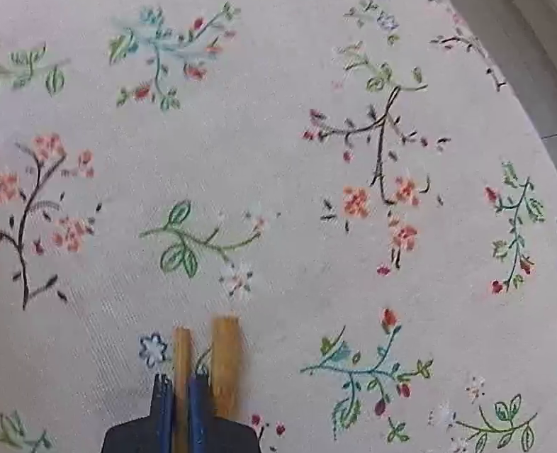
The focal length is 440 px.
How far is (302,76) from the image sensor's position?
5.95 inches

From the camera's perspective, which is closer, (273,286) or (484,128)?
(273,286)

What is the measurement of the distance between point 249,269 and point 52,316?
0.200ft

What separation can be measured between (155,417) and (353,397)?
0.06 m

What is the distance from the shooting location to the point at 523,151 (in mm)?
167

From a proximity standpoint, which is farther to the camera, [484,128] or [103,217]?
[484,128]

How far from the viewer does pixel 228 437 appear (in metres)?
0.09

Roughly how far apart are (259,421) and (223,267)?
4.7cm

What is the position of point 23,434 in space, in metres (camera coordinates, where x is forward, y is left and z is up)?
(0.103, 0.074, -0.062)

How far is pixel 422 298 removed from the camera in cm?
14.0

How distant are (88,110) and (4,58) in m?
0.04

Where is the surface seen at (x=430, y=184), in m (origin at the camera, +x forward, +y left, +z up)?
(0.151, -0.055, 0.016)

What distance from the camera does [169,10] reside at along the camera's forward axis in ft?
0.49

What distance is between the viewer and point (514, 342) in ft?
0.47

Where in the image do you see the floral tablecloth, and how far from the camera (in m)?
[256,104], 0.145 m

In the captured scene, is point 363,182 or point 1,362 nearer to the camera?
point 1,362

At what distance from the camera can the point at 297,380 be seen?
4.91 inches

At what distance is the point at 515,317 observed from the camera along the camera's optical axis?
0.15 m
